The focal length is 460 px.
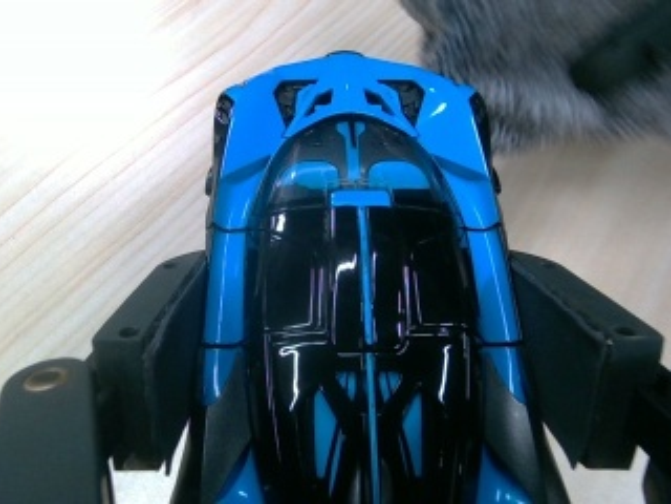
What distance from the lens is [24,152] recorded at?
0.20 metres

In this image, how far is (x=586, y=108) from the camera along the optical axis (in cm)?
14.4

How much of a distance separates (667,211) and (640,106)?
8.4 cm

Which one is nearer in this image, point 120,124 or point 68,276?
point 68,276

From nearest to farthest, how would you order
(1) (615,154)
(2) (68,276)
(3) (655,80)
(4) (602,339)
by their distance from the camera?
(4) (602,339) < (3) (655,80) < (2) (68,276) < (1) (615,154)

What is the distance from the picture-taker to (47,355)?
0.516 feet

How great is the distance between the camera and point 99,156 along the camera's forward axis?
0.646 feet

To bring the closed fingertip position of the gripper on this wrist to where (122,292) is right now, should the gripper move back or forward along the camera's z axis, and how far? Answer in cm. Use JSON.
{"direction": "forward", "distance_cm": 5.6}

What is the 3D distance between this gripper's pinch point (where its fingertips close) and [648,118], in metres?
0.11

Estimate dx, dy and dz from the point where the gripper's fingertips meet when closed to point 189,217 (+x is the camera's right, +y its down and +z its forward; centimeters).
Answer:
(-6.4, -2.2, 7.2)

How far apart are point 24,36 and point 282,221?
234 mm

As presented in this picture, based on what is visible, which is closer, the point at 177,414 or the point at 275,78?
the point at 177,414

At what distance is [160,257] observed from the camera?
177mm

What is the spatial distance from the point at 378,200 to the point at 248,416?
4.4 cm

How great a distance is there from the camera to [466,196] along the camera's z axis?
92 mm

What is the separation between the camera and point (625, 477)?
0.497 ft

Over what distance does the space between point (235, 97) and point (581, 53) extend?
10.3cm

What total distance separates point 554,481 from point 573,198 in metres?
0.16

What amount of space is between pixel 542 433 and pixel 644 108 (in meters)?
0.12

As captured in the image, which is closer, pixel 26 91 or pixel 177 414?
pixel 177 414

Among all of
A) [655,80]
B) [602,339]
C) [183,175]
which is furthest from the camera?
[183,175]

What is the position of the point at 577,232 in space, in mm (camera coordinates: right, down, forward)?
(102, -8, 197)

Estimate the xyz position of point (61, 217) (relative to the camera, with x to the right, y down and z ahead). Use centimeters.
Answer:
(-11.4, -1.4, 18.2)

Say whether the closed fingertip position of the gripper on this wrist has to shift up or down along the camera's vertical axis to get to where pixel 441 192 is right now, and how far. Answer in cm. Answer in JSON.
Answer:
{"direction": "up", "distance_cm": 1.9}

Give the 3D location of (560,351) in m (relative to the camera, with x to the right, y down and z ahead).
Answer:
(0.035, 0.015, 0.072)

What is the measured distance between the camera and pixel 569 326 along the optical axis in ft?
0.23

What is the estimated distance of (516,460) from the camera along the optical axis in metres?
0.07
